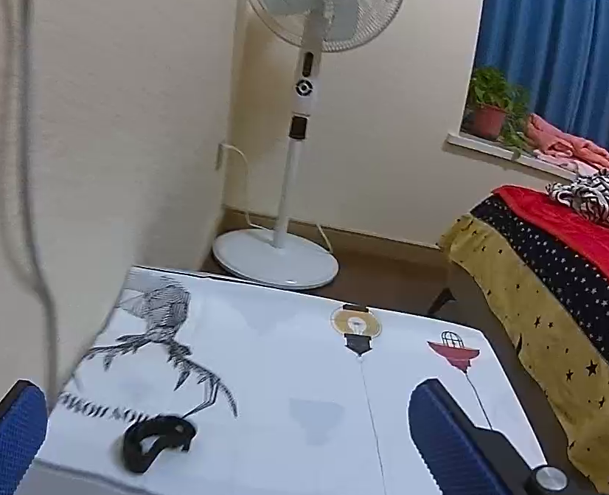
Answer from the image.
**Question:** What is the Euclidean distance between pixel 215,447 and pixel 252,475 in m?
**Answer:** 0.04 m

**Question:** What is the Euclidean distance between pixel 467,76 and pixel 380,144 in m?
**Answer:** 0.41 m

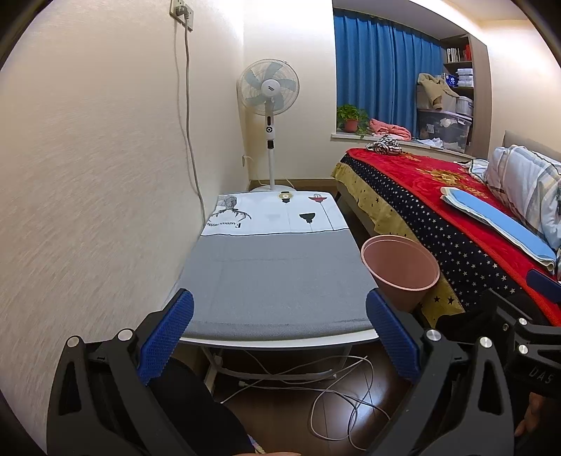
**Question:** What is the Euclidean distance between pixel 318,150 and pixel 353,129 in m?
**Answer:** 0.46 m

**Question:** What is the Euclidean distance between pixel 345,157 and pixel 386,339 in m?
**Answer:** 1.46 m

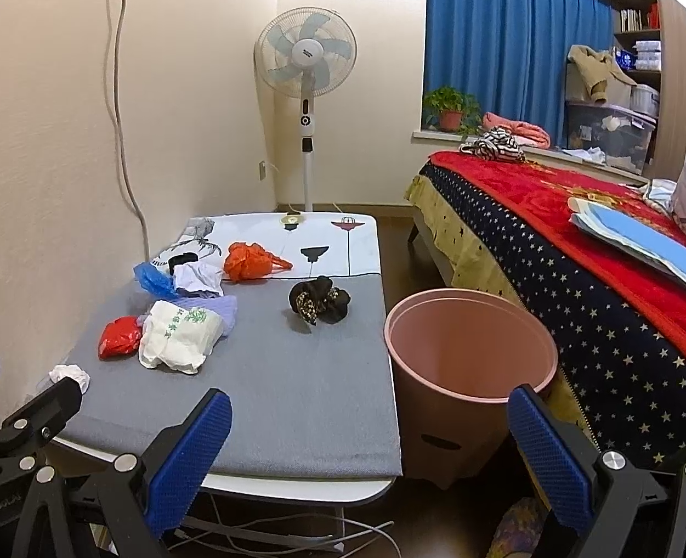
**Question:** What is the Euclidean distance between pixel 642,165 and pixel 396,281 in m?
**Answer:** 2.19 m

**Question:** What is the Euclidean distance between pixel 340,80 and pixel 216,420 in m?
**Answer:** 1.54 m

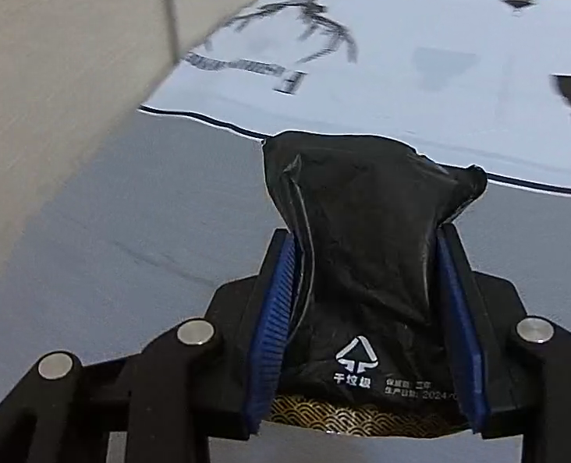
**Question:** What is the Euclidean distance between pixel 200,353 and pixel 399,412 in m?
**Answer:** 0.05 m

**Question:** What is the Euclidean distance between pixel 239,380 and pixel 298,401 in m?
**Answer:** 0.04 m

